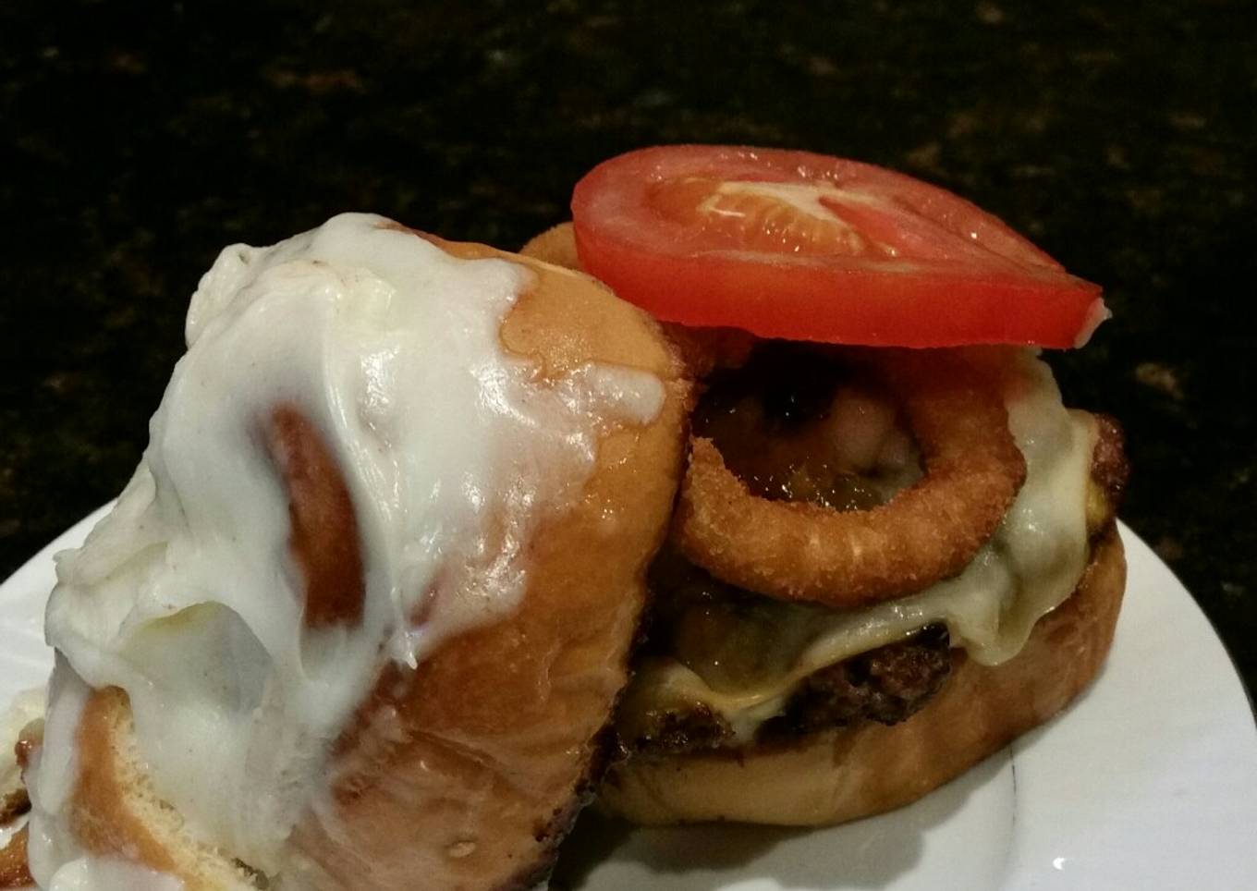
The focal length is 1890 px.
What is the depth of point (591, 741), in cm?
24.3
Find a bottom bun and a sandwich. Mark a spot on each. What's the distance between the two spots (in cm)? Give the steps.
Bottom bun: pixel (890, 750), depth ≈ 28.2 cm
Sandwich: pixel (851, 482), depth ≈ 28.1 cm
Offset in the image plane ≈ 4.0 cm
Depth offset = 28.2 - 28.1 = 0.1 cm
Straight-line distance = √(offset in the image plane² + depth offset²) = √(4.0² + 0.1²) = 4.0 cm
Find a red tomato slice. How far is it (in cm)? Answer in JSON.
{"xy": [817, 251], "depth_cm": 26.9}
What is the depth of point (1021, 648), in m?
0.282
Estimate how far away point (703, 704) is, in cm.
26.8
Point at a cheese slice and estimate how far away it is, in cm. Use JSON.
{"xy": [963, 600], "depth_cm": 27.3}
